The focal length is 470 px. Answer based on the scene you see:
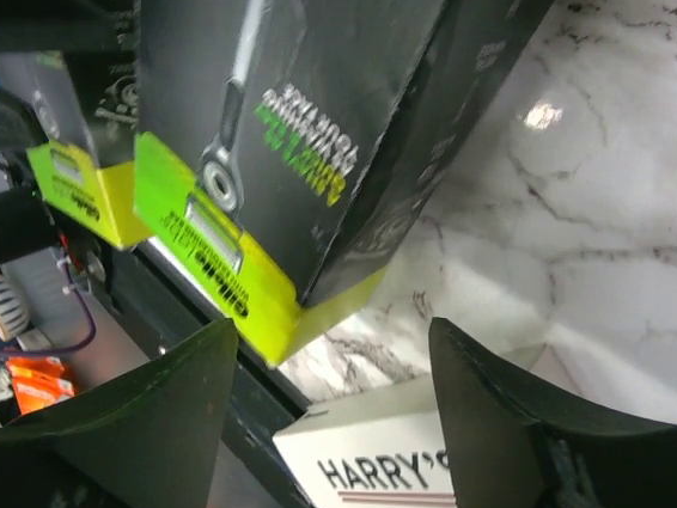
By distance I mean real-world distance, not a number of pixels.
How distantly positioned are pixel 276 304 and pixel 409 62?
0.095 meters

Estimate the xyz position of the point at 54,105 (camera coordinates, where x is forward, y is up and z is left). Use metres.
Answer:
(0.225, 0.070, 0.134)

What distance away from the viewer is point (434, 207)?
0.550ft

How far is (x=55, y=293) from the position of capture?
61.5cm

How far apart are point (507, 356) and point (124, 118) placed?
19.6 centimetres

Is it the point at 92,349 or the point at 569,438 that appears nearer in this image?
the point at 569,438

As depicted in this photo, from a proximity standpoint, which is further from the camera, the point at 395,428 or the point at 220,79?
the point at 395,428

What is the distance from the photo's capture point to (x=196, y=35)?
5.25 inches

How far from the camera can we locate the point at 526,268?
0.152 m

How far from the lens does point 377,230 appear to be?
0.139 m

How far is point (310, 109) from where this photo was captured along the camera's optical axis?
11.5 centimetres

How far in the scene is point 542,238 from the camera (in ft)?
0.475

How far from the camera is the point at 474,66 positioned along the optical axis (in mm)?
108

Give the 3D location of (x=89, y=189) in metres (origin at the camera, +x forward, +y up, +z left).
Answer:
(0.244, 0.033, 0.128)

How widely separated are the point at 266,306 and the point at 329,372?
0.102m

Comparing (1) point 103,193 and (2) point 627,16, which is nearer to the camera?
(2) point 627,16

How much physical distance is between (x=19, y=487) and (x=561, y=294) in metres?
0.144

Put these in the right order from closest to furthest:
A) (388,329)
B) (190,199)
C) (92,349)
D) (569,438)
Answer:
(569,438)
(190,199)
(388,329)
(92,349)

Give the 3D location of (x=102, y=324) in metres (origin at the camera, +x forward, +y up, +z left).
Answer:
(0.526, -0.079, 0.264)

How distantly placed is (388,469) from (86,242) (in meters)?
0.354

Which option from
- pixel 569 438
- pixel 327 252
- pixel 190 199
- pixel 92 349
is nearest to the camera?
pixel 569 438

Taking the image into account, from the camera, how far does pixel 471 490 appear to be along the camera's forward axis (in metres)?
0.100
